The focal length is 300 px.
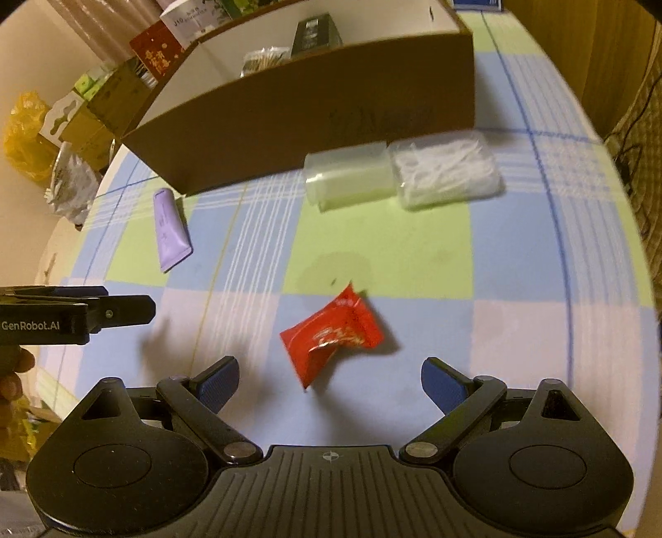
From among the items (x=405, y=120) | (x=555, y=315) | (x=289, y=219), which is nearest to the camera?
(x=555, y=315)

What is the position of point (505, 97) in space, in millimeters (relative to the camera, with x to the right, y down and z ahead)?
(191, -205, 250)

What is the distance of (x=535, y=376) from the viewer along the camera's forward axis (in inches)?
6.45

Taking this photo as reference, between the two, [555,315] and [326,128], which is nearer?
[555,315]

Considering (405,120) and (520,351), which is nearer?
(520,351)

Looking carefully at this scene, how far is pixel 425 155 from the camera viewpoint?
8.92 inches

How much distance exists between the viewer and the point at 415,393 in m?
0.188

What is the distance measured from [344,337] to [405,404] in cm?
6.0

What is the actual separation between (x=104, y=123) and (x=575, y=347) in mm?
1430

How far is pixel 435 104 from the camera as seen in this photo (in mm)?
204

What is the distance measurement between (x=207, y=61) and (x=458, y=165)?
0.416 meters

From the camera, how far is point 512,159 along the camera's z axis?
22.5 centimetres

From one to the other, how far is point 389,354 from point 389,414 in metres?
0.041

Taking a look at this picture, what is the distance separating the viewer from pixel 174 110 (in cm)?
21.6

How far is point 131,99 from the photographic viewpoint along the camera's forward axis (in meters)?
0.975

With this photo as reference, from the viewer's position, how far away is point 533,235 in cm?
19.7

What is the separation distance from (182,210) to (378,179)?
0.240m

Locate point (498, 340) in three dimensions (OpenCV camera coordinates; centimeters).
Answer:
(11.2, 3.6, 18.2)

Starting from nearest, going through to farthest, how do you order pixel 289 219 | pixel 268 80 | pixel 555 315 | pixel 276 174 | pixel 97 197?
pixel 555 315 → pixel 268 80 → pixel 289 219 → pixel 276 174 → pixel 97 197

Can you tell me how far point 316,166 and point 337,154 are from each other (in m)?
0.023

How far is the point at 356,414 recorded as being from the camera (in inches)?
7.65

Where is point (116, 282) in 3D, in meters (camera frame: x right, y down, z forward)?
(-0.281, -0.005, 0.337)

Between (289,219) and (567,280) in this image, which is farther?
(289,219)
